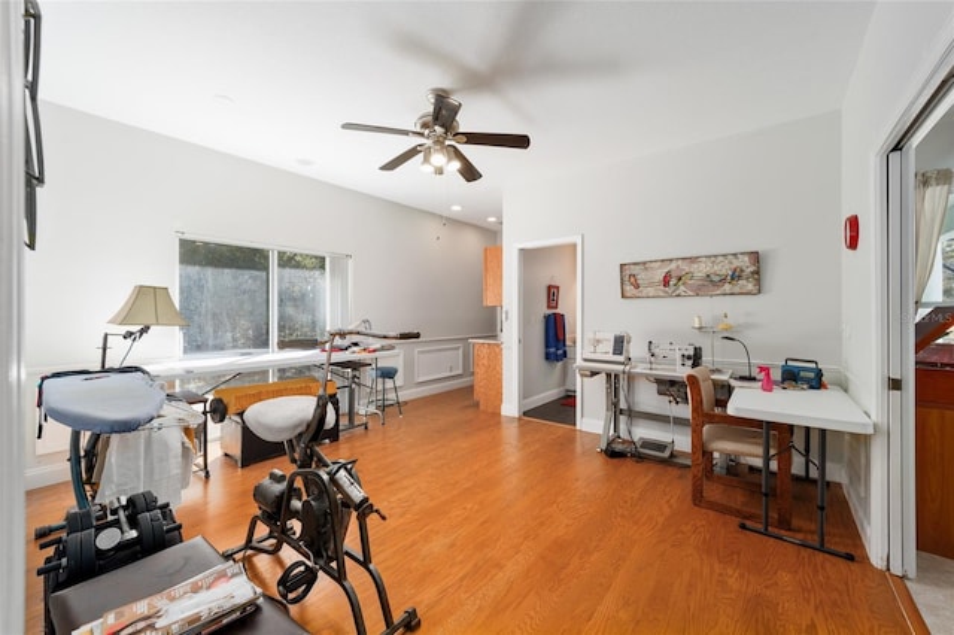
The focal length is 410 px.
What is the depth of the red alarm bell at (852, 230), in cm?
249.1
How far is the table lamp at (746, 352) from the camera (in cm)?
332.4
